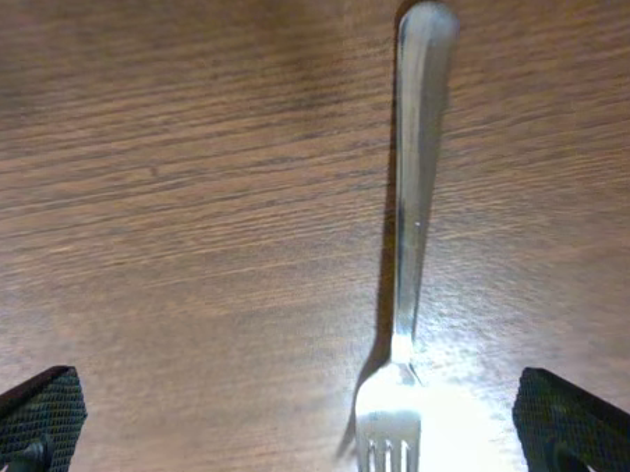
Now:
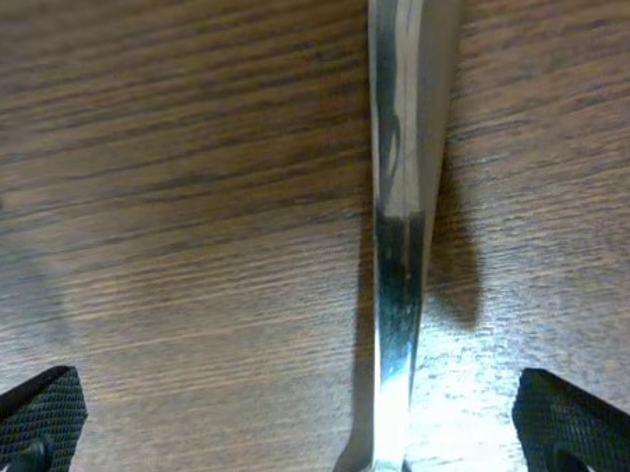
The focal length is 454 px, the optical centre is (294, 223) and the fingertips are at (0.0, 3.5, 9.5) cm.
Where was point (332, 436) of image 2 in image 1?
[360, 343]
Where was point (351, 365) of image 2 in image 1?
[376, 290]
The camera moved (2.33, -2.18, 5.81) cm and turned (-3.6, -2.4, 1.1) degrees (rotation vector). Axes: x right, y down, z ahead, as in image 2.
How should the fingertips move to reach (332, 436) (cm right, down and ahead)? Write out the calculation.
Match in image 1: (360, 343)
Lens distortion: small
With the camera's turn undone = (360, 343) rotated by (3.6, 2.4, -1.1) degrees = (380, 312)
Shift in y = 312 - 436 = -124 px
Pixels from centre = 312 - 223 = 89 px
Depth = (focal length * move down - pixels from centre * move ahead) / shift = (454 * (-2.18) - 89 * 5.81) / (-124) = (-989.72 - 517.09) / (-124) = -1506.81 / (-124) = 12.2 cm
Right of the camera = (x - centre x) * depth / focal length = (332 - 294) * 12.2 / 454 = 1.0 cm
Down from the camera = (y - centre y) * depth / focal length = (436 - 223) * 12.2 / 454 = 5.7 cm
From the fingertips = (right, down, depth) - fingertips = (1.0, 5.7, 12.2) - (0.0, 3.5, 9.5) = (1.0, 2.2, 2.7) cm
If I closed now, would that point be between the fingertips? no
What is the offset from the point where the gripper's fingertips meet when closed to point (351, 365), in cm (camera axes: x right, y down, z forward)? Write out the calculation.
Match in image 1: (376, 290)
Lens distortion: small
With the camera's turn undone = (376, 290) rotated by (3.6, 2.4, -1.1) degrees = (396, 260)
Shift in y = 260 - 365 = -105 px
Pixels from centre = 260 - 223 = 37 px
Depth = (focal length * move down - pixels from centre * move ahead) / shift = (454 * (-2.18) - 37 * 5.81) / (-105) = (-989.72 - 214.97) / (-105) = -1204.69 / (-105) = 11.5 cm
Right of the camera = (x - centre x) * depth / focal length = (351 - 294) * 11.5 / 454 = 1.4 cm
Down from the camera = (y - centre y) * depth / focal length = (365 - 223) * 11.5 / 454 = 3.6 cm
From the fingertips = (right, down, depth) - fingertips = (1.4, 3.6, 11.5) - (0.0, 3.5, 9.5) = (1.4, 0.1, 2.0) cm
If I closed now, would that point be between the fingertips? no
